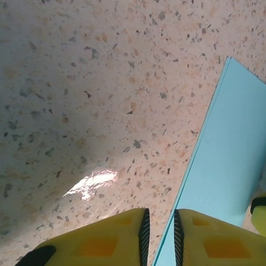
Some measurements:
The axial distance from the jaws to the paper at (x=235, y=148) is 0.086 meters.
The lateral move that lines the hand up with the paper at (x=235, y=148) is 0.052 meters right.
